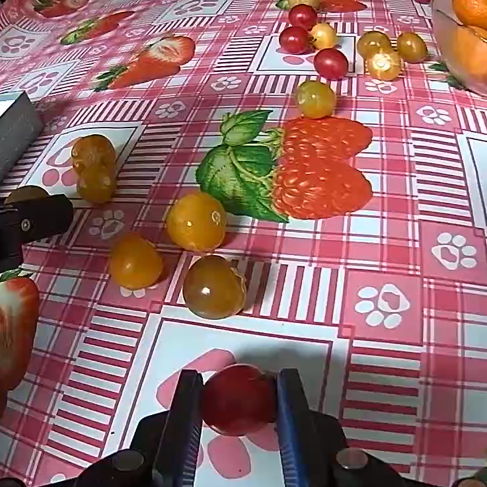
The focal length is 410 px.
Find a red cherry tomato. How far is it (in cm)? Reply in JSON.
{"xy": [237, 394], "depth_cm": 11.6}
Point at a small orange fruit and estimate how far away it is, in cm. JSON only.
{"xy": [476, 6], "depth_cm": 18.1}
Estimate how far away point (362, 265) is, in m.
0.150
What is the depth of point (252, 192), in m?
0.182
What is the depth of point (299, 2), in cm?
27.9
